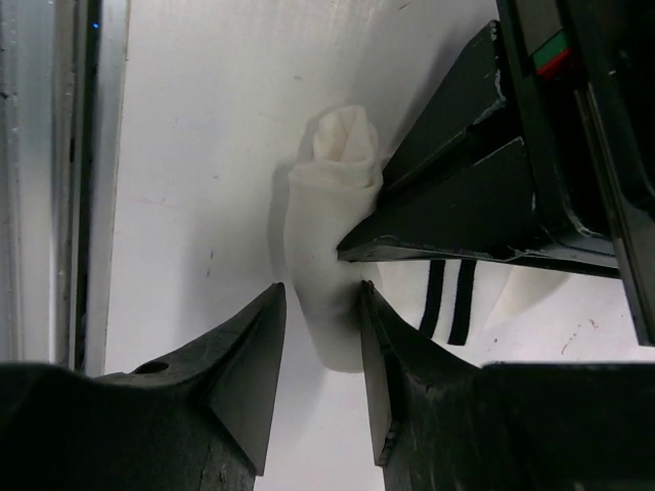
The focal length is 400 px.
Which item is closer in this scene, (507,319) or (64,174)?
(64,174)

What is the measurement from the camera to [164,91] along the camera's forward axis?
12.1 centimetres

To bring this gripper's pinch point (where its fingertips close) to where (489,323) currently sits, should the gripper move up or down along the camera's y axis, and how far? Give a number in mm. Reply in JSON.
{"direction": "down", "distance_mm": 19}

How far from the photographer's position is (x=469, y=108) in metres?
0.089

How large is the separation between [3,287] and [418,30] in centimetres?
16.2

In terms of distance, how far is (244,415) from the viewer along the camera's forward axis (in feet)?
0.292

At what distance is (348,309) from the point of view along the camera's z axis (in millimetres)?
157

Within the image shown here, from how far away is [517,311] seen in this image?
18.9 cm

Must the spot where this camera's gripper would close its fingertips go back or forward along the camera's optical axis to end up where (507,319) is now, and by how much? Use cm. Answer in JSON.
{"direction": "forward", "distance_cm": 4.1}

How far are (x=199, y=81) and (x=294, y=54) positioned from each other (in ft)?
0.099

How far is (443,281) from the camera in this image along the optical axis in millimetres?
172

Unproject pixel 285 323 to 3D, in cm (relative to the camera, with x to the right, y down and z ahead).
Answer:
(-2.0, 3.2, 16.2)

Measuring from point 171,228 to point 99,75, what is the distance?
0.051 meters

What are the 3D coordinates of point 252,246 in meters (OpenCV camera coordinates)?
(-0.031, 0.001, 0.148)

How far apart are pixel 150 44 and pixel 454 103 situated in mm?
87

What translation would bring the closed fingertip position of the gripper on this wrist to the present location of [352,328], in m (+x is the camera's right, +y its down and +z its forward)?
(0.012, 0.016, 0.013)

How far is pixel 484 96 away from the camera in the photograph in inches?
3.35

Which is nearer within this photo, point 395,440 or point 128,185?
point 395,440

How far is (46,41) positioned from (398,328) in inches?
4.81

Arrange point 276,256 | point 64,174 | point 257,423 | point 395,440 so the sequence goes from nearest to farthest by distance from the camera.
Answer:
point 395,440 → point 257,423 → point 64,174 → point 276,256

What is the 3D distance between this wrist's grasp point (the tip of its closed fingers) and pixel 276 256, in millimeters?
22

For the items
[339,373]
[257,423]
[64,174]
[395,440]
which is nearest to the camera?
[395,440]

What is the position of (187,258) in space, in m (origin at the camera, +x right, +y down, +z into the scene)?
(-0.054, 0.005, 0.145)

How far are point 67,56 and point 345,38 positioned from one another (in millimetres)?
80

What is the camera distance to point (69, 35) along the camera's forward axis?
0.362 feet

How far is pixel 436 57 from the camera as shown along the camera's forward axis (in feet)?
0.432

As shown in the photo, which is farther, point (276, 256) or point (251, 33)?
point (276, 256)
